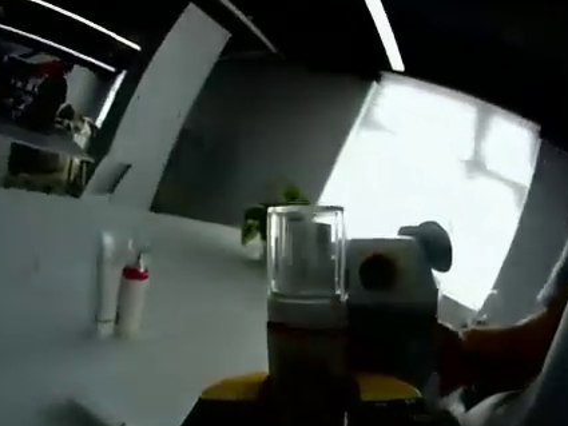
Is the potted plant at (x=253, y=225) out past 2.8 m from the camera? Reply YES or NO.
NO

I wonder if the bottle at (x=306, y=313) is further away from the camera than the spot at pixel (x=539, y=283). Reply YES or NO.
NO

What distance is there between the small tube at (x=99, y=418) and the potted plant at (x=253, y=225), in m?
0.987 m

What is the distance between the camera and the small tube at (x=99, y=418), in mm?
204 mm

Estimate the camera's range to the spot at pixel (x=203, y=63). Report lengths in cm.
273.0 cm

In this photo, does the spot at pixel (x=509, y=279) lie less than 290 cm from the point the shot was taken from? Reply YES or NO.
YES

